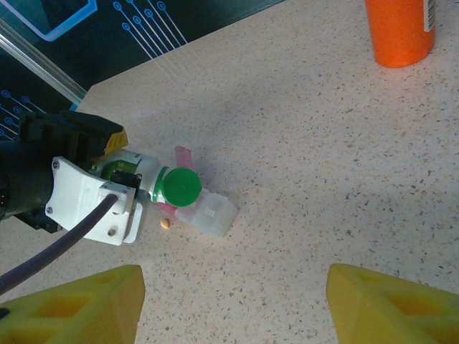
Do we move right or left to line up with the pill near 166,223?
Left.
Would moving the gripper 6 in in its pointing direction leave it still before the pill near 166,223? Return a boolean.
True
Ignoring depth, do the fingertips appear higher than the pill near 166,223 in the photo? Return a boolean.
False.
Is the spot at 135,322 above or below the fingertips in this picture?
Below.
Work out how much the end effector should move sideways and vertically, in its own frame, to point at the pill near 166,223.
3.0 in left / 4.8 in down.
